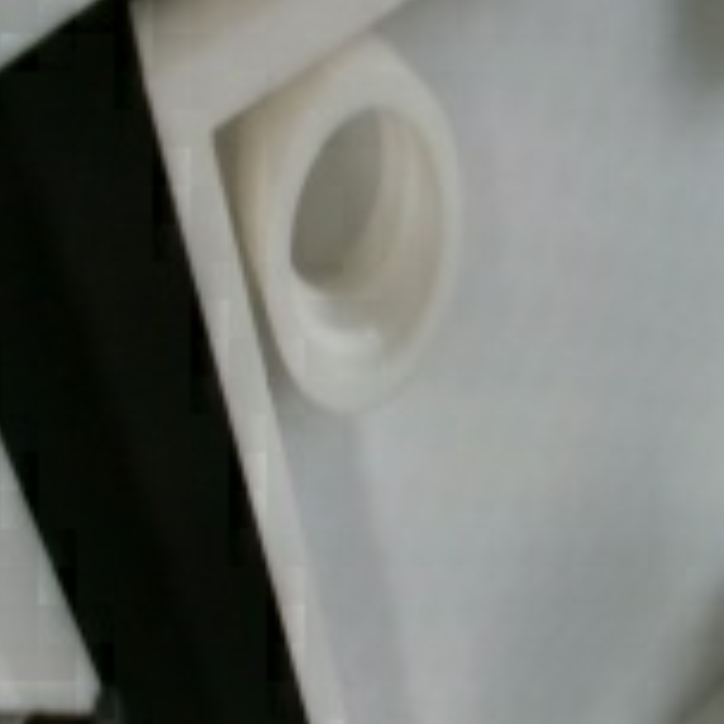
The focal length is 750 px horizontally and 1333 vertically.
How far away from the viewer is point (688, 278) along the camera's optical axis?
0.583ft

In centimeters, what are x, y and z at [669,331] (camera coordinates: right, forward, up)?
(7.4, 18.0, 0.4)

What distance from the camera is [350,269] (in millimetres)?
142

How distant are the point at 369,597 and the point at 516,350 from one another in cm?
4.6

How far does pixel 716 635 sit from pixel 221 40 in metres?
0.180

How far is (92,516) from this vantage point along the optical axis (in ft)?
0.477

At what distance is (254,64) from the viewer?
0.343 ft

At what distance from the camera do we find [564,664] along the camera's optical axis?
0.198 metres

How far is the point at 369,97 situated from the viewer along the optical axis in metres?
0.112

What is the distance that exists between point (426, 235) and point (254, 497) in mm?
38

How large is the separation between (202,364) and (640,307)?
10.1cm

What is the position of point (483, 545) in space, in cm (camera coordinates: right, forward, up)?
(2.9, 17.8, -2.5)

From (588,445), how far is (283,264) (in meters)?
0.096

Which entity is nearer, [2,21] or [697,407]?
[2,21]

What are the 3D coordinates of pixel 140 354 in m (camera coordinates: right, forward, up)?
(-0.041, 0.141, 0.001)

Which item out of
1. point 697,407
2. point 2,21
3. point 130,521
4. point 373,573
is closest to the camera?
point 2,21

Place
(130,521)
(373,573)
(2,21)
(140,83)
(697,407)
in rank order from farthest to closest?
(697,407) > (373,573) > (130,521) > (140,83) > (2,21)

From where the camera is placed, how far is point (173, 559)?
15.3cm

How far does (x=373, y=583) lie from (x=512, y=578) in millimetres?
37

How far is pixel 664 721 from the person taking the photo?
217 mm

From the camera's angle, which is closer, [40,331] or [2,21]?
[2,21]

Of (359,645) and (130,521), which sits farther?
(359,645)

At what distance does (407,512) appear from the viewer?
16.8cm
